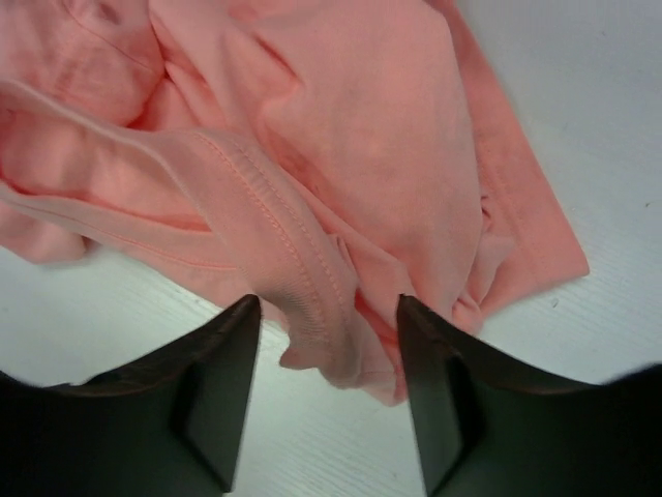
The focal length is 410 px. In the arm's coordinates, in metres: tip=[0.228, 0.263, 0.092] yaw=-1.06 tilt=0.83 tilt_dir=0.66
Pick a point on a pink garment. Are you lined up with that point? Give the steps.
Pink garment: at (286, 150)
Going straight down, the gripper lands at: (327, 303)
Error right in the picture ≈ -0.020 m
Error up in the picture ≈ 0.060 m
Picture right, in the arm's axes = (cos(yaw), sin(yaw)) = (cos(-1.06), sin(-1.06)) = (0.489, -0.872)
Picture up, in the arm's axes = (-sin(yaw), cos(yaw)) = (0.872, 0.489)
Move = error right * picture right + error up * picture up = -0.020 * (0.489, -0.872) + 0.060 * (0.872, 0.489) = (0.043, 0.047) m
Goal = tip + move = (0.228, 0.263) + (0.043, 0.047) = (0.271, 0.310) m
Distance to move = sqrt(0.043^2 + 0.047^2) = 0.064 m
Lined up (within 0.02 m)? 0.064 >= 0.02, so no
